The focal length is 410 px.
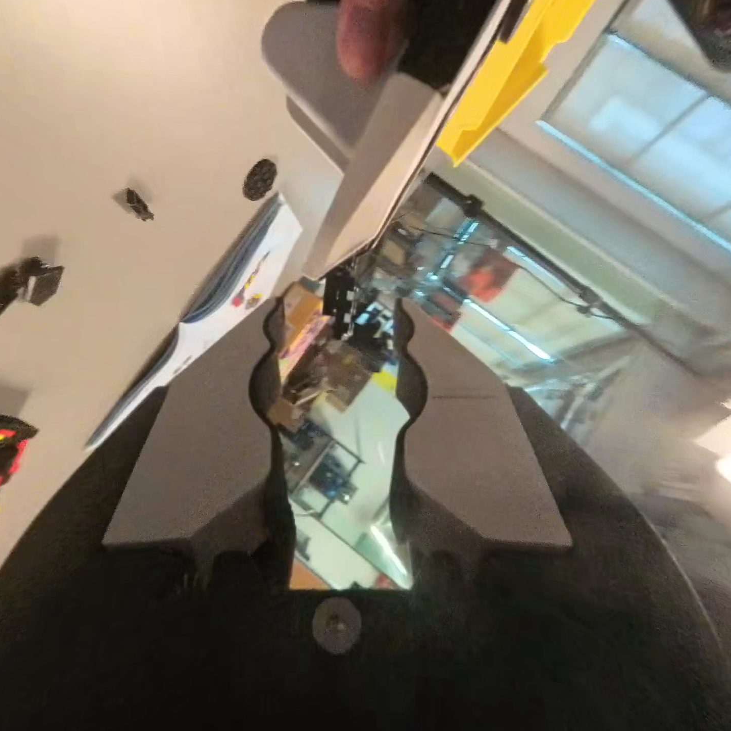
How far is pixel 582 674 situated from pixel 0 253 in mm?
220

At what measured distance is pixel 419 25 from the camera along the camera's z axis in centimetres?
9.7

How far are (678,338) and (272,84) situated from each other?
12.715 feet

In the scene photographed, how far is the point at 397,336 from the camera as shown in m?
0.124

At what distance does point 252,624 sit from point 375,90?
0.420 ft

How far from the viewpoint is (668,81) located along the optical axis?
2.446 m

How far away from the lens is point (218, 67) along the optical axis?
0.187 m

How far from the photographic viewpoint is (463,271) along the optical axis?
13.520 ft

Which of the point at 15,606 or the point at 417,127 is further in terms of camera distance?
the point at 417,127

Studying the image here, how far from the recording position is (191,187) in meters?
0.230

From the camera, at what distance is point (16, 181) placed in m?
0.143

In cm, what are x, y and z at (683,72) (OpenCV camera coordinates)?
(181.5, -170.0, 236.1)

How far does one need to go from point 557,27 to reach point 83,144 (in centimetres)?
43.9

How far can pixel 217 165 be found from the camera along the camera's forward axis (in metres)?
0.236

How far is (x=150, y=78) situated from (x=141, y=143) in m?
0.028

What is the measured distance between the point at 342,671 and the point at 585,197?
3.873 meters

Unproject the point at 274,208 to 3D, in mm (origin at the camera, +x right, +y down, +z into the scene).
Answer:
(-76, -132, 326)

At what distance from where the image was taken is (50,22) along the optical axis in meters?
0.119

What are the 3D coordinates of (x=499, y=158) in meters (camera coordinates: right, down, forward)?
(1.051, -1.666, 3.221)
